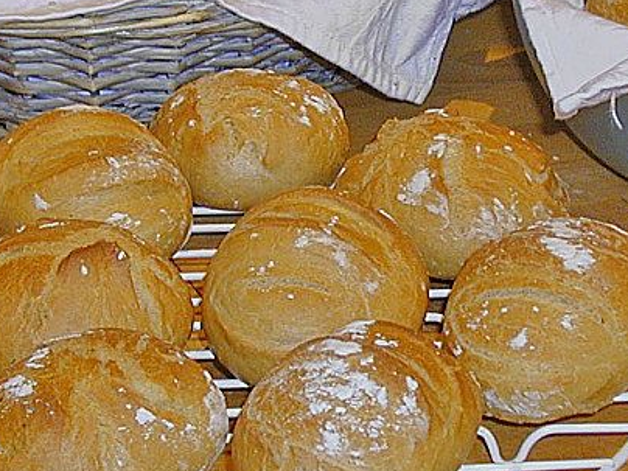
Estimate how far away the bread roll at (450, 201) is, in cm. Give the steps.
Opposite edges: (333, 184), (567, 201)
Real span ≈ 13.4 cm
Span in pixels = √((567 - 333)² + (201 - 184)²) = 235 px
Focal length ≈ 1540 px
Distance = focal length · real span / span in pixels = 1540 · 13.4 / 235 = 87.8 cm
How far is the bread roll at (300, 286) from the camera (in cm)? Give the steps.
Opposite edges: (203, 332), (421, 257)
Real span ≈ 11.7 cm
Span in pixels = √((421 - 203)² + (332 - 257)²) = 231 px
Distance = focal length · real span / span in pixels = 1540 · 11.7 / 231 = 78.0 cm
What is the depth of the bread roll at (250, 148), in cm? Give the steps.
Opposite edges: (150, 129), (349, 129)
Real span ≈ 12.0 cm
Span in pixels = 349 - 150 = 199 px
Distance = focal length · real span / span in pixels = 1540 · 12.0 / 199 = 92.9 cm
